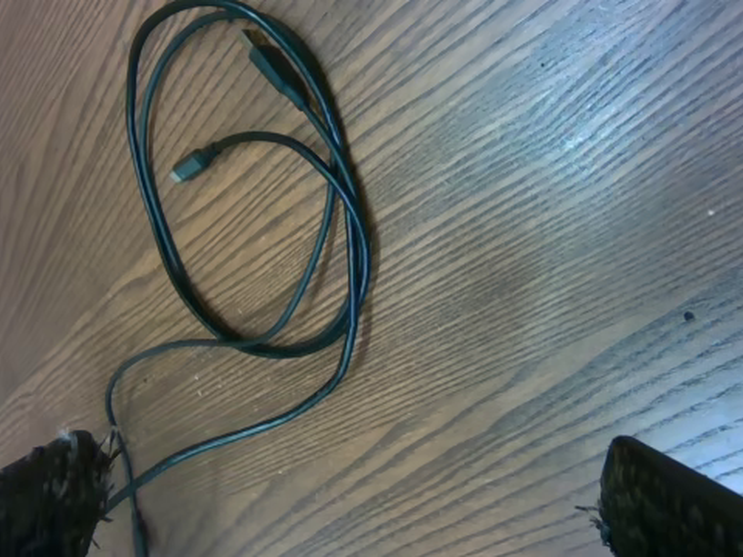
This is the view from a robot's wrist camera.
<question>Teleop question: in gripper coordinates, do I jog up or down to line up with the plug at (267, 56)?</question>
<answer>Up</answer>
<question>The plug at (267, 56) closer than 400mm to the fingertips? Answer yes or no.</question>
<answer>Yes</answer>
